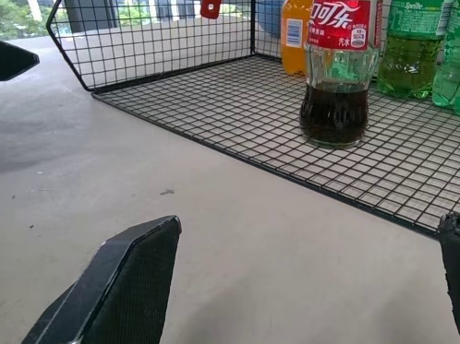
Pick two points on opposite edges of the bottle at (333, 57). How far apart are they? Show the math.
True size: about 5.3 cm
Opposite edges: (306, 55), (377, 61)
Size in the image = sqrt((377 - 306)^2 + (61 - 55)^2) = 71 px
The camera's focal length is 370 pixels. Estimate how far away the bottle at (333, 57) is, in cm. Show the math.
Depth = focal length * true size / size in the image = 370 * 5.3 / 71 = 27.6 cm
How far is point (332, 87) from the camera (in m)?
0.278
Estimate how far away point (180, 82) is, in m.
0.446
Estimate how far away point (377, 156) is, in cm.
29.3
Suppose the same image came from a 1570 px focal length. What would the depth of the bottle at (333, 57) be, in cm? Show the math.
Depth = focal length * true size / size in the image = 1570 * 5.3 / 71 = 117.2 cm
